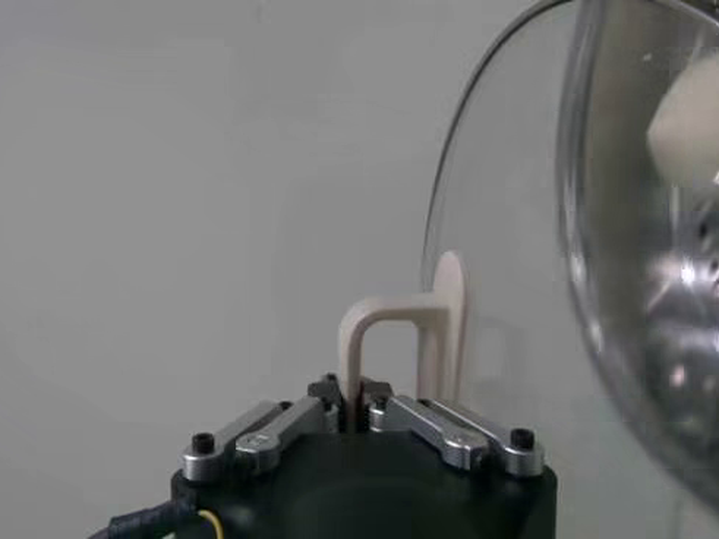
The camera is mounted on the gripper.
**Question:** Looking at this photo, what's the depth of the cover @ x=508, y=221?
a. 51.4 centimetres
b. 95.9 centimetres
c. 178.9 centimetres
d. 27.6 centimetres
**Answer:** a

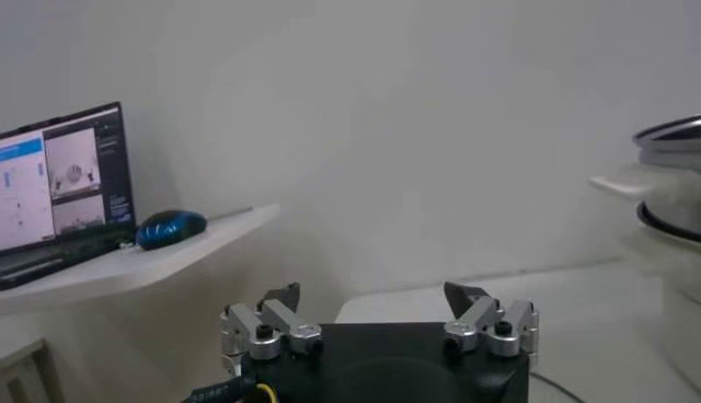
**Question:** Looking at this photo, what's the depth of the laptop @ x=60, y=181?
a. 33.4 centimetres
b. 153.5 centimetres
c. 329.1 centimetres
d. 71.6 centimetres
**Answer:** d

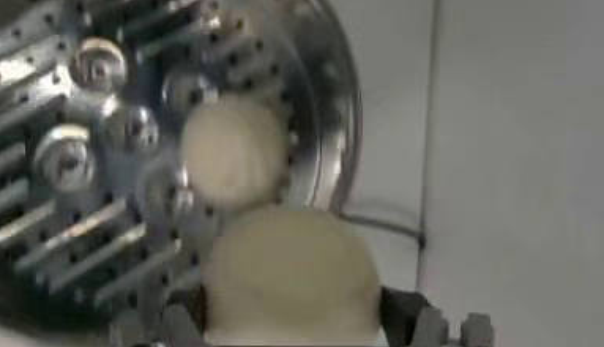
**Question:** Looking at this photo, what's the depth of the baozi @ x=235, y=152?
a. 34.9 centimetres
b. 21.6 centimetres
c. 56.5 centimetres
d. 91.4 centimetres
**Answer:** a

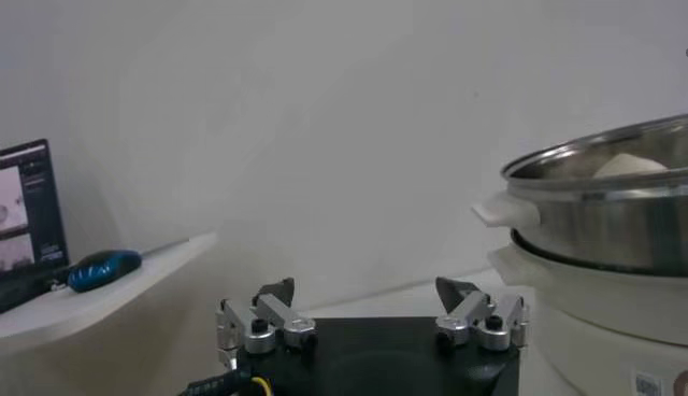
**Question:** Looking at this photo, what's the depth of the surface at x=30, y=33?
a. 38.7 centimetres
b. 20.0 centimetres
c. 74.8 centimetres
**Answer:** c

